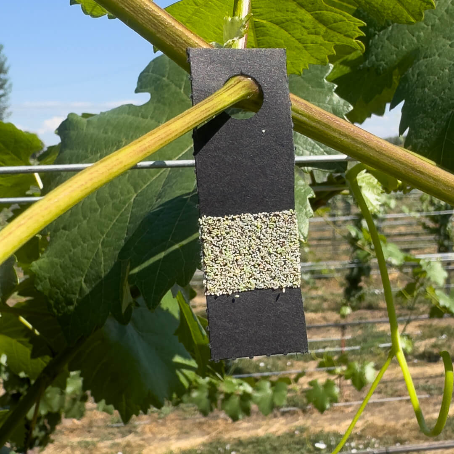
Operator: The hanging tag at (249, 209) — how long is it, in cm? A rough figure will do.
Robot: Approximately 7cm.
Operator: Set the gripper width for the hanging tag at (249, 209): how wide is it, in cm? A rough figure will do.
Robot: My estimate is 2cm.
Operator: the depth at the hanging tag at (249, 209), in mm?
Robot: 225mm, roughly.
